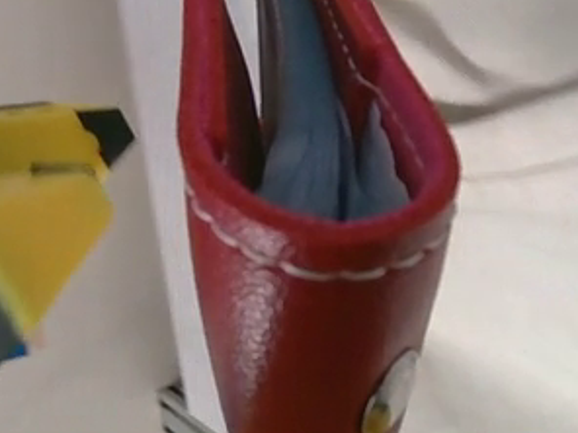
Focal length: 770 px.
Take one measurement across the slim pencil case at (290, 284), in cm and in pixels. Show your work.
Physical size ≈ 1.7 cm
Edge pixels: (197, 294), (442, 269)
Apparent size = √((442 - 197)² + (294 - 269)²) = 246 px
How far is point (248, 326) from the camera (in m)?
0.05
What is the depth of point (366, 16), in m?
0.07
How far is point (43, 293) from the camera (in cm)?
18.4
